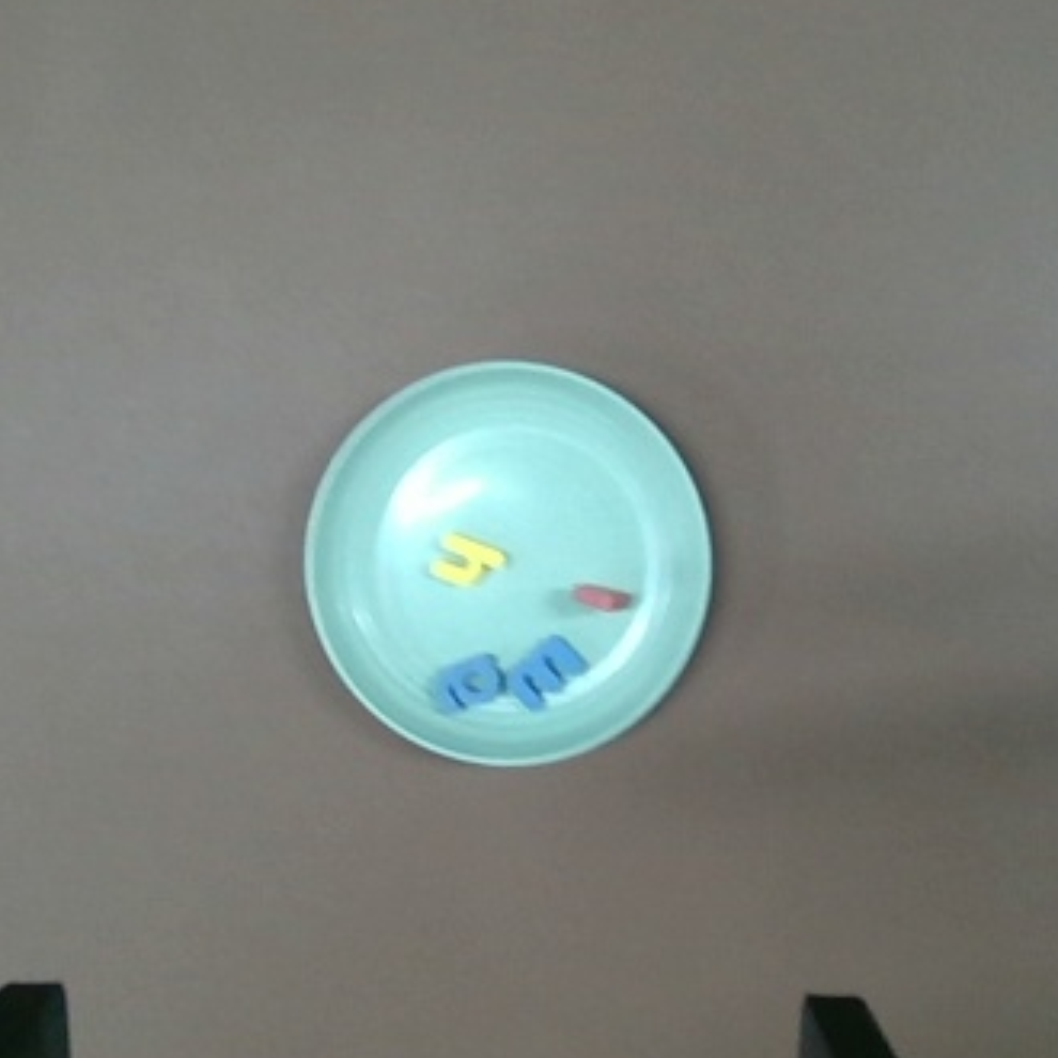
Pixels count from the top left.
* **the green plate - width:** 20.0 centimeters
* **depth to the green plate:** 62.8 centimeters
